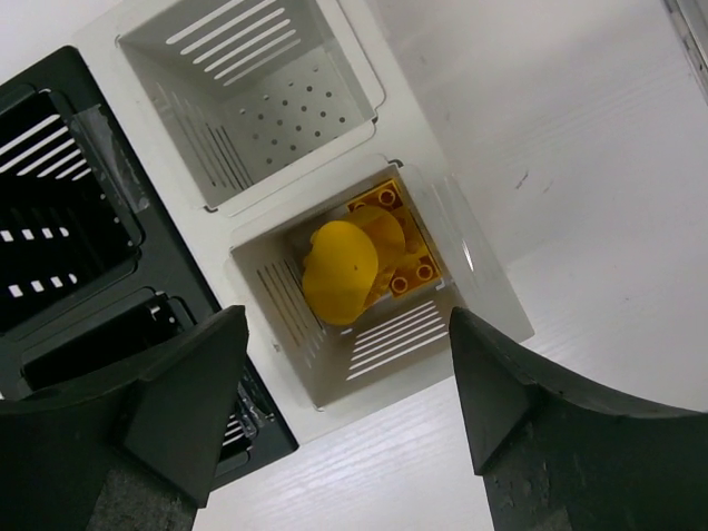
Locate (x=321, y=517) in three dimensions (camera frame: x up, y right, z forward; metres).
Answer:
(-0.189, -0.025, 0.327)

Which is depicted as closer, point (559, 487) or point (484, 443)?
point (559, 487)

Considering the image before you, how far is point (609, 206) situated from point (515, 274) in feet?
0.244

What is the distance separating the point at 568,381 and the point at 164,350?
8.9cm

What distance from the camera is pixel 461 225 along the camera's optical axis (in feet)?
0.541

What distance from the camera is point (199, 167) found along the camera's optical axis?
0.184 m

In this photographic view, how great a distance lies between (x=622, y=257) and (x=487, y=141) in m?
0.119

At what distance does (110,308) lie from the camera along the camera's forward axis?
18.2 centimetres

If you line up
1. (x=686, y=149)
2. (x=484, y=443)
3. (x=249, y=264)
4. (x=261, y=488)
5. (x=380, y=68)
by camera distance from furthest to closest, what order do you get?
(x=261, y=488), (x=686, y=149), (x=249, y=264), (x=380, y=68), (x=484, y=443)

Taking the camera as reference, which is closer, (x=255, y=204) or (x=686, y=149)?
(x=255, y=204)

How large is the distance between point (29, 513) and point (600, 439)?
77 millimetres

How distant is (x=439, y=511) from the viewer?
0.318 m

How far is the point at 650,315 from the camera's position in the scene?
0.287 metres

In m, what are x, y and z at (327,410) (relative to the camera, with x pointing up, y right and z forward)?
(-0.059, -0.011, 0.179)

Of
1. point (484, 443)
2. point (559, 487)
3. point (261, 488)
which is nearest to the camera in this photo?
point (559, 487)

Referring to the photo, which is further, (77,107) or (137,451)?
(77,107)

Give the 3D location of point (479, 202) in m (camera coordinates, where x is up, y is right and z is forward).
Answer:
(0.042, 0.083, 0.287)

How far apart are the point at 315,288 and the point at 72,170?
16.0cm

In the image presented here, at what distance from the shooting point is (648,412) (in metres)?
0.060

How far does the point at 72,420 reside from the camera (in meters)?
0.064

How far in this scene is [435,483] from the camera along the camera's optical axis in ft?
1.037

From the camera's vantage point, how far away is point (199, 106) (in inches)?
8.94

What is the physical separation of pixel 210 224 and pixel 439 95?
18.1 centimetres
